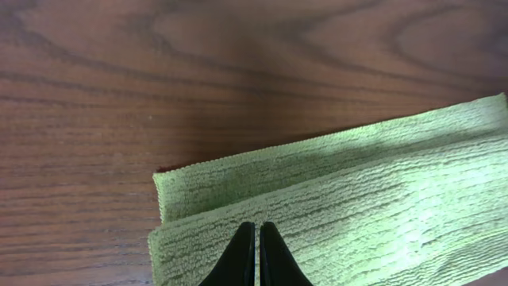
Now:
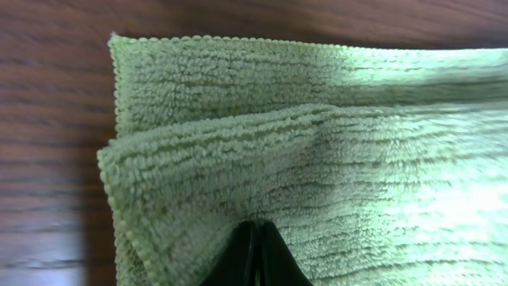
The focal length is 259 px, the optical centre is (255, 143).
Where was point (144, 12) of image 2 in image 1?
[205, 150]
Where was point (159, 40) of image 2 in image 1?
[213, 162]
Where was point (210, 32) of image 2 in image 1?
[238, 154]
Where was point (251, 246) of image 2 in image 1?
on the gripper
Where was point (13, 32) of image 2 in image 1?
[152, 170]
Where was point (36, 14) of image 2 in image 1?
[161, 160]
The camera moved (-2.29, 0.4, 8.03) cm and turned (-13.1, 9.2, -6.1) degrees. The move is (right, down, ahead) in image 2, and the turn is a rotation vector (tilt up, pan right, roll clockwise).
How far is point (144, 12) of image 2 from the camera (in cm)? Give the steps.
In image 1: (205, 150)
Lens distortion: small
With the camera's turn undone = (205, 150) rotated by (13.1, -9.2, 6.1) degrees = (161, 81)
Shift in y = 81 − 12 = 69 px
Pixels from centre = 81 − 143 = -62 px
Depth = (focal length × move down − pixels from centre × move ahead) / shift = (259 × 0.4 − (-62) × 8.03) / 69 = (103.6 − (-497.86)) / 69 = 601.46 / 69 = 8.7 cm
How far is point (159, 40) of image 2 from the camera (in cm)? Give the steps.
In image 1: (213, 162)
Lens distortion: small
With the camera's turn undone = (213, 162) rotated by (13.1, -9.2, 6.1) degrees = (169, 95)
Shift in y = 95 − 40 = 55 px
Pixels from centre = 95 − 143 = -48 px
Depth = (focal length × move down − pixels from centre × move ahead) / shift = (259 × 0.4 − (-48) × 8.03) / 55 = (103.6 − (-385.44)) / 55 = 489.04 / 55 = 8.9 cm
